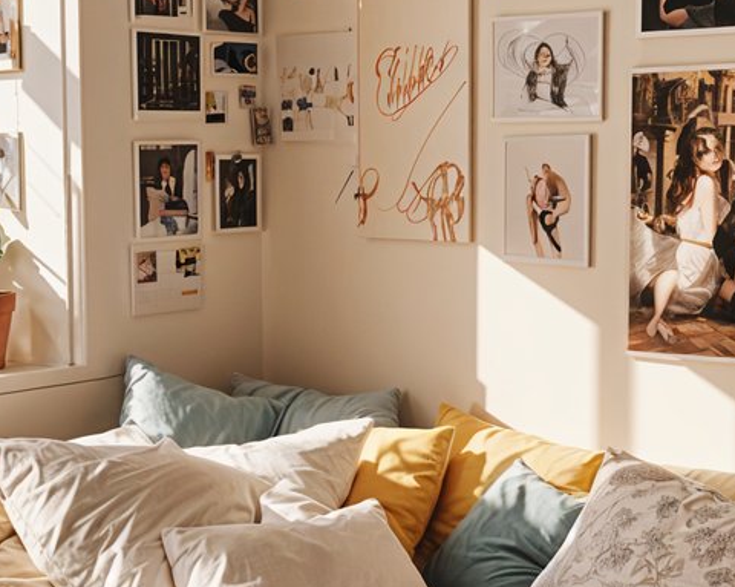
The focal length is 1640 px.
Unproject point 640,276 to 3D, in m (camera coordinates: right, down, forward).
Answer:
(0.52, -0.03, 3.17)

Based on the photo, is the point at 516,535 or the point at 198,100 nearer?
the point at 516,535

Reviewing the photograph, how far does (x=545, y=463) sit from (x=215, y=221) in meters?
1.00

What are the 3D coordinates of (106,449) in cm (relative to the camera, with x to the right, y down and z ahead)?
(-48, 29, 301)

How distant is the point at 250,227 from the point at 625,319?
3.24 feet

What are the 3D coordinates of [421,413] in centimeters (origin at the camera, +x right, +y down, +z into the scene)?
(11, 26, 357)

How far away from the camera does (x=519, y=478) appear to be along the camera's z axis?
10.3 feet

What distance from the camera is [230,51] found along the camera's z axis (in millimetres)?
3698

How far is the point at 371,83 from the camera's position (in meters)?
3.56

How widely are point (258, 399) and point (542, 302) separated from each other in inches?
26.1

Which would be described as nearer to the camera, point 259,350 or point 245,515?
point 245,515

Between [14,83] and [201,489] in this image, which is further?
[14,83]

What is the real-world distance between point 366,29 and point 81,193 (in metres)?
0.71

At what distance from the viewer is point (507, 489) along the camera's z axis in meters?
3.13

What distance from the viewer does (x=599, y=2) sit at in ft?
10.5

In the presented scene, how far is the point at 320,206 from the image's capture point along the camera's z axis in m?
3.71

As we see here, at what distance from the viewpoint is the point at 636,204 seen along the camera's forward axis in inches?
125

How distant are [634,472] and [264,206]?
122cm

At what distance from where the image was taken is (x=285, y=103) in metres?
3.74

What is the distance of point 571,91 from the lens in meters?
3.23

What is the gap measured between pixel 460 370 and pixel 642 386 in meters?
0.44
